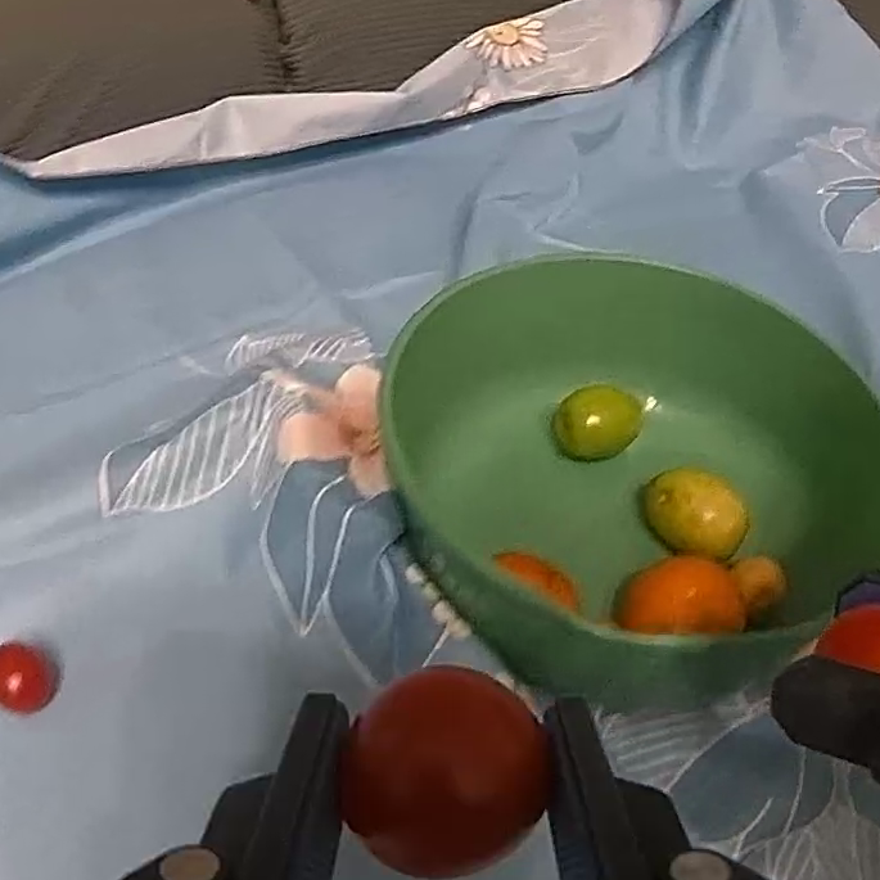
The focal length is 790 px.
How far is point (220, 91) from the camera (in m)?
0.509
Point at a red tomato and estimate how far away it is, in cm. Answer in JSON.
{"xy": [443, 770], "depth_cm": 10.2}
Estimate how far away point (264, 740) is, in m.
0.266
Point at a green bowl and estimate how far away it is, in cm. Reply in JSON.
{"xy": [711, 686], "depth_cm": 25.1}
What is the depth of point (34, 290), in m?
0.444
